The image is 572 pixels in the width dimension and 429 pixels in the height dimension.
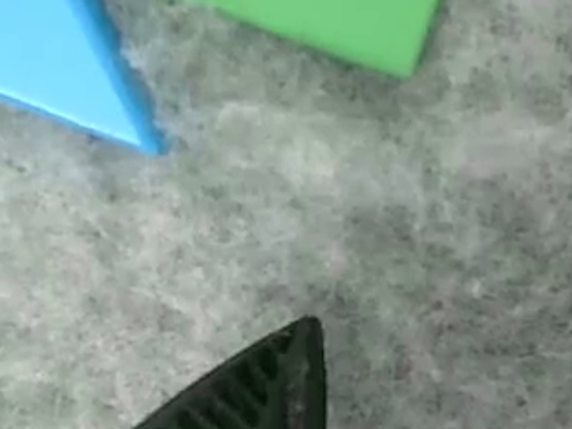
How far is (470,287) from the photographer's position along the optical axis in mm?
122

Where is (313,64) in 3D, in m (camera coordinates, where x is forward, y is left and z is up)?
(0.118, -0.004, 0.021)

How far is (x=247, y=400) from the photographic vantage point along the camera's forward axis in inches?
4.22

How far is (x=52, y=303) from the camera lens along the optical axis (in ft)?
0.411

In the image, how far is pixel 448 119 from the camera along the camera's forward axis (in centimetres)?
11.8

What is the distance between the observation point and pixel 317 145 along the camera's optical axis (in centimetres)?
12.0

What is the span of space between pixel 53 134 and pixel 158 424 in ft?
0.149

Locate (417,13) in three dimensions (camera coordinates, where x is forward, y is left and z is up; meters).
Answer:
(0.108, -0.017, 0.027)

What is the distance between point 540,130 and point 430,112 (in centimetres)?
1.7

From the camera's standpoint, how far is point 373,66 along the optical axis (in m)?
0.110

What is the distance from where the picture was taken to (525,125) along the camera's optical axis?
11.8 centimetres

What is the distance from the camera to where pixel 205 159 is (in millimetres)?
121

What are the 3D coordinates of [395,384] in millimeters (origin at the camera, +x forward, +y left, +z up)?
(125, -17, -26)

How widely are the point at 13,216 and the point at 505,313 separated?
7.3 cm

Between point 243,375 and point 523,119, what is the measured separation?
0.054m

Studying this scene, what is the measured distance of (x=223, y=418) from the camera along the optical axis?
0.104 metres

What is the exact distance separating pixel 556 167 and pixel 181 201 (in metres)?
0.055

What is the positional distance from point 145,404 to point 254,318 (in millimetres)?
21
